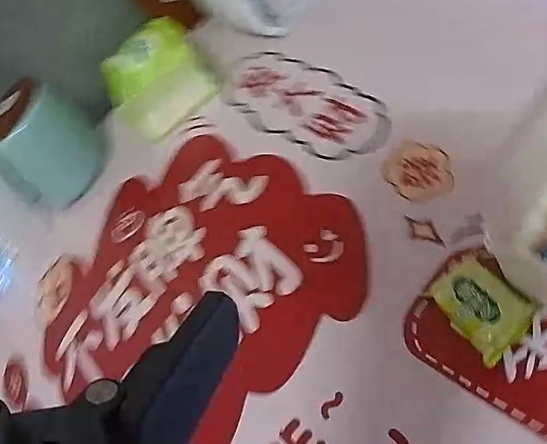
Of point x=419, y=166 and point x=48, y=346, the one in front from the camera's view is point x=419, y=166.
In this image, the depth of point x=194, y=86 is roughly 48 centimeters.
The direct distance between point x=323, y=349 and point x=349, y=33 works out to 32 centimeters.
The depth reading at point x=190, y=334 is 10 centimeters.
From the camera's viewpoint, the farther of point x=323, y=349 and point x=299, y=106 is point x=299, y=106.
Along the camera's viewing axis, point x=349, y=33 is 45 centimeters out.
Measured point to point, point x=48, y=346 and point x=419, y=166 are 41 centimeters apart.
